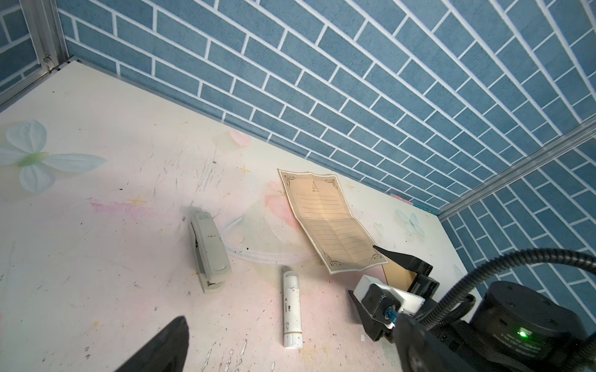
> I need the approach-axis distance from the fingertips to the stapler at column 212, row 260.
Close to 5.7 in.
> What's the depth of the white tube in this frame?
It's roughly 11.6 in from the lens.
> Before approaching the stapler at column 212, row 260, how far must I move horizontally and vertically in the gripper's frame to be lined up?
Shift 3.7 in to the left and 3.5 in down.
